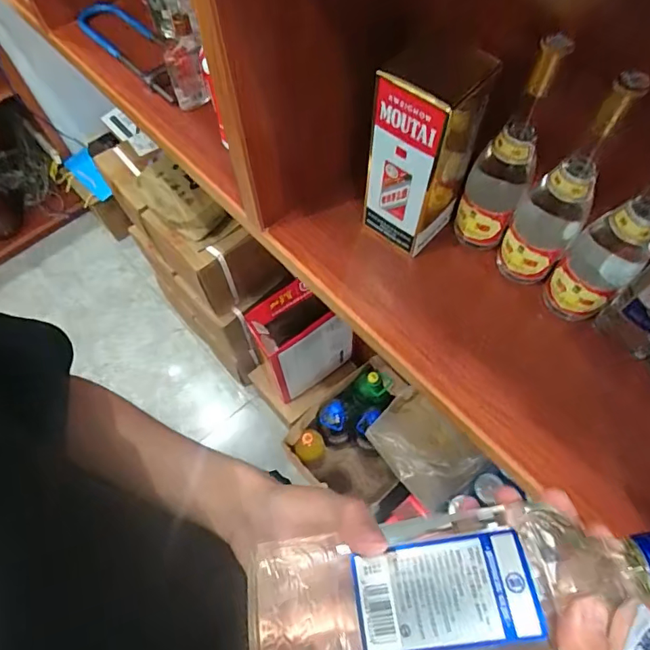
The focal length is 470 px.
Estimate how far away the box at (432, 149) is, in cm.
55.5
